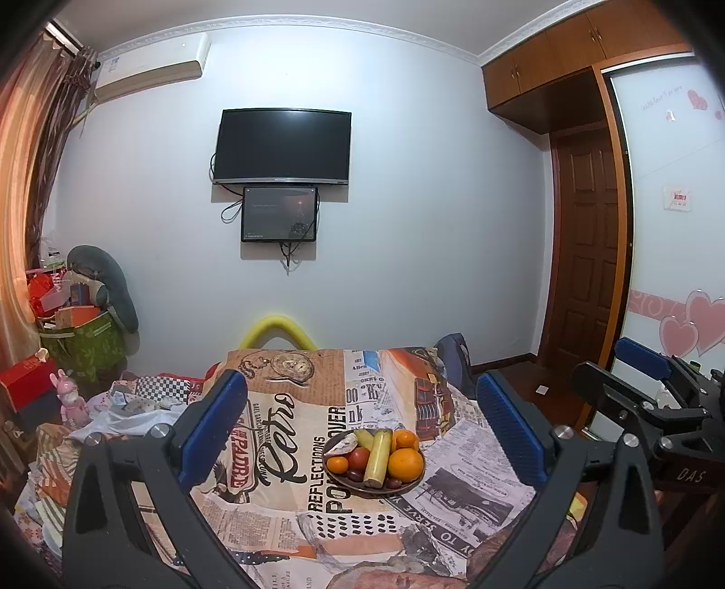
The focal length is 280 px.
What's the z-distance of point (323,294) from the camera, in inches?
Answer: 61.0
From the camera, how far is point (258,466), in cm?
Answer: 39.9
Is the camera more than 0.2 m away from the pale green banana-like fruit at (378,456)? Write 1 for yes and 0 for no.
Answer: 1
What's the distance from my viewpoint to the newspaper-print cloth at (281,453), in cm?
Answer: 45.9
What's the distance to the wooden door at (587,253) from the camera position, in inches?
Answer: 61.8
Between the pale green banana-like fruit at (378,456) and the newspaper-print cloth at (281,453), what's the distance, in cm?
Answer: 19.3
